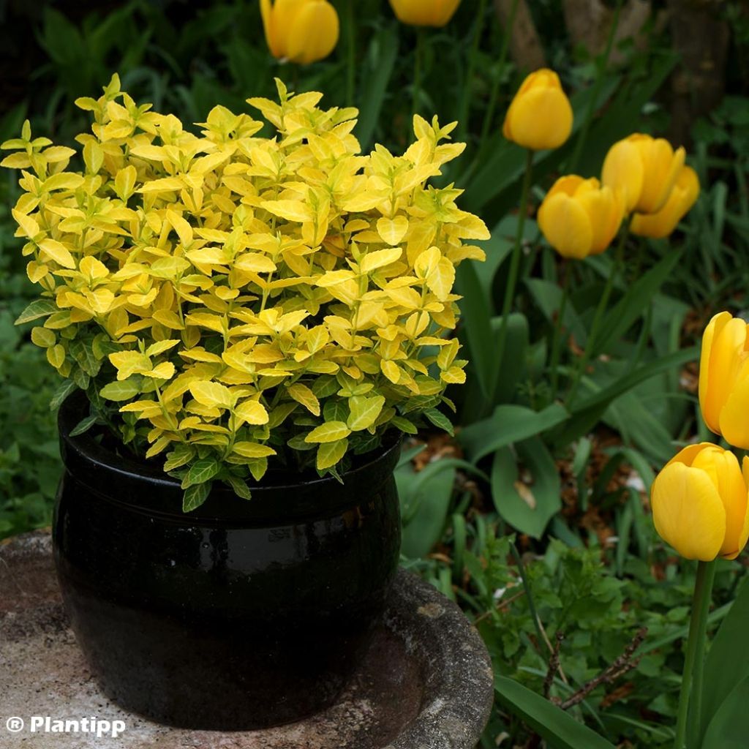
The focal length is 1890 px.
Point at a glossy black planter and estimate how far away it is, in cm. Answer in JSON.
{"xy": [221, 586], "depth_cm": 115.9}
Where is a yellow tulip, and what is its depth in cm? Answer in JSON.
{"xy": [580, 216], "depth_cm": 158.1}
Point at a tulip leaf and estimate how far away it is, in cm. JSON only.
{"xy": [614, 391], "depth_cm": 170.6}
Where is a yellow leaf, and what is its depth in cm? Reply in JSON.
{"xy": [289, 210], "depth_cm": 115.5}
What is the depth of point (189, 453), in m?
1.14
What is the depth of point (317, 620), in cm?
118.2
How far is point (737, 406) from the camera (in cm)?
114.0
